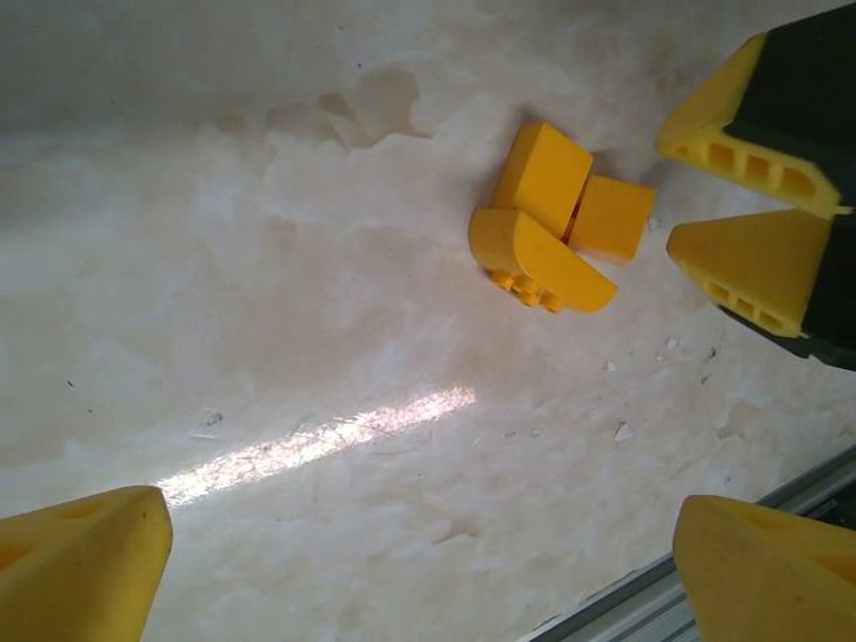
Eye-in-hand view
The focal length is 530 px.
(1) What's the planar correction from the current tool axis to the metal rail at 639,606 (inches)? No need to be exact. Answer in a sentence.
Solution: To line the gripper up with the metal rail at 639,606 in its own frame, it should move 6 in right and 10 in down.
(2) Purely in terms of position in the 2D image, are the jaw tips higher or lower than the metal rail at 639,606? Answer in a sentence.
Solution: The jaw tips are higher in the 2D image.
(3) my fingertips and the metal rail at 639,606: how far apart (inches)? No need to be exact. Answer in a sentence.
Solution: From the fingertips, the distance to the metal rail at 639,606 comes to 13 in.
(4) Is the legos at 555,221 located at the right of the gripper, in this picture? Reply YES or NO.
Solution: YES
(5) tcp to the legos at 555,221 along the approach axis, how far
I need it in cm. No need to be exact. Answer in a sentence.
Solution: Along where the gripper points, the separation between its tips and the legos at 555,221 is 15 cm.
